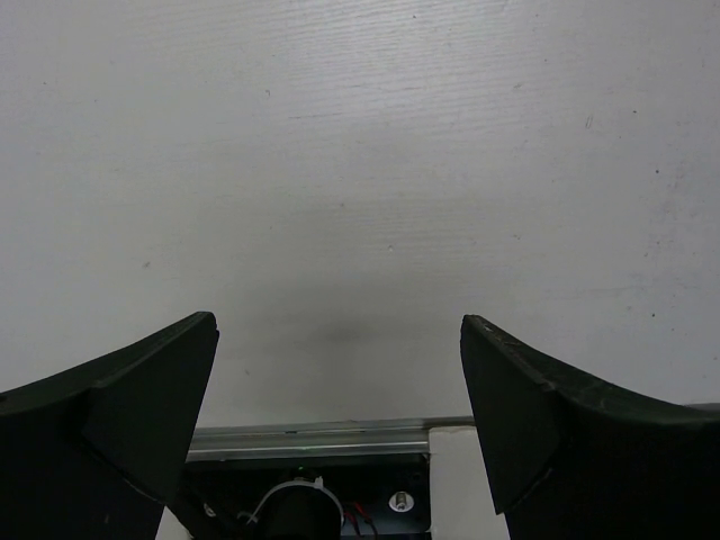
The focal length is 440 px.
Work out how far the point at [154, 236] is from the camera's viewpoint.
0.303 m
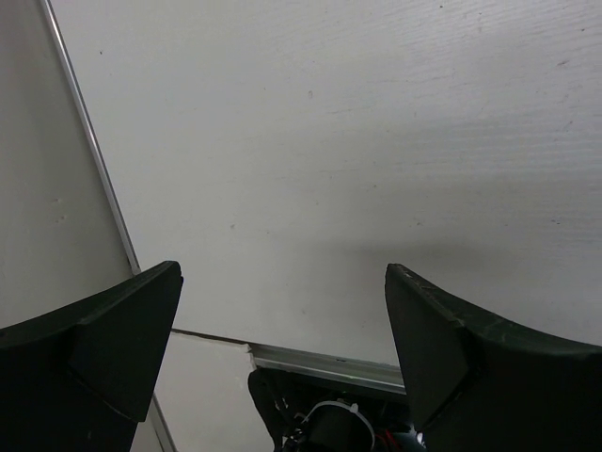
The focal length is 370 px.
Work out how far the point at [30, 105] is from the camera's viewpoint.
0.412 m
